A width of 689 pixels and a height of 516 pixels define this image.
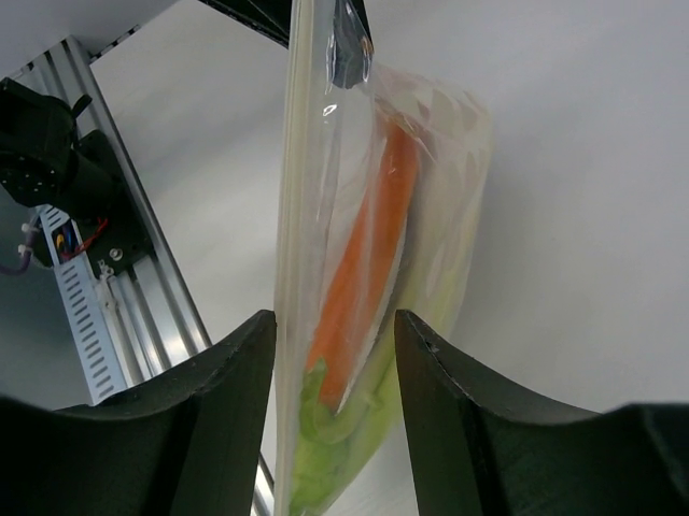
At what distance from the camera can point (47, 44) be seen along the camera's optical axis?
611 millimetres

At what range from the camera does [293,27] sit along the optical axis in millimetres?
132

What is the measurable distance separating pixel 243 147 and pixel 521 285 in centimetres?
31.6

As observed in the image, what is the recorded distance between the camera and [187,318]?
1.356 ft

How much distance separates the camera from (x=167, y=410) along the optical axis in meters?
0.065

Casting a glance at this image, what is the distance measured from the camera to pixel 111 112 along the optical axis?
1.766 ft

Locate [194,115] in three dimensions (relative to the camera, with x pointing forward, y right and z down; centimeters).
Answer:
(49.8, -17.8, -17.4)

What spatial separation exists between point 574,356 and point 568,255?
80 millimetres

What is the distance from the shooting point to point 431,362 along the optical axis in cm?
9.6

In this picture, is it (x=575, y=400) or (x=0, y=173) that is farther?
(x=0, y=173)

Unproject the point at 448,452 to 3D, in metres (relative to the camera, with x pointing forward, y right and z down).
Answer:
(0.078, 0.019, 0.035)

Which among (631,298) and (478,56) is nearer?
(631,298)

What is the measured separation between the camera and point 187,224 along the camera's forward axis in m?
0.450

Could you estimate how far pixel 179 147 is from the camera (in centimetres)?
48.8

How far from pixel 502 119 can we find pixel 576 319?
0.192 meters

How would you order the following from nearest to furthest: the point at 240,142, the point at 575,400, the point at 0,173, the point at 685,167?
the point at 575,400, the point at 685,167, the point at 0,173, the point at 240,142

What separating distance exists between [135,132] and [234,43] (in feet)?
0.540

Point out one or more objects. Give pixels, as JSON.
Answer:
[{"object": "zip strip", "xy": [287, 161]}, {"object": "green stalk", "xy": [322, 446]}]
